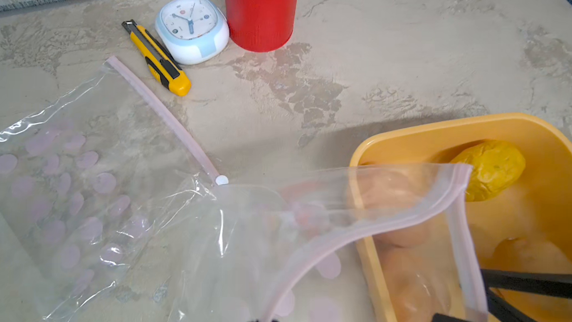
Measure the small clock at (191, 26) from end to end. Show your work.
Actual span ≈ 10.3 cm
Endpoints: (174, 0), (211, 56)
Apparent span = sqrt((211 - 174)^2 + (56 - 0)^2) = 67 px
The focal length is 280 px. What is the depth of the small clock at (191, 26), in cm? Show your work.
Distance from the camera = focal length * actual span / apparent span = 280 * 10.3 / 67 = 43.0 cm
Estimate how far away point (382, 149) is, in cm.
31.4
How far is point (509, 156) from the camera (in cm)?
30.7
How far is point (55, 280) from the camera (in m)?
0.304
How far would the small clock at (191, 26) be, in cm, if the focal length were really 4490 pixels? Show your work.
Distance from the camera = focal length * actual span / apparent span = 4490 * 10.3 / 67 = 690.3 cm
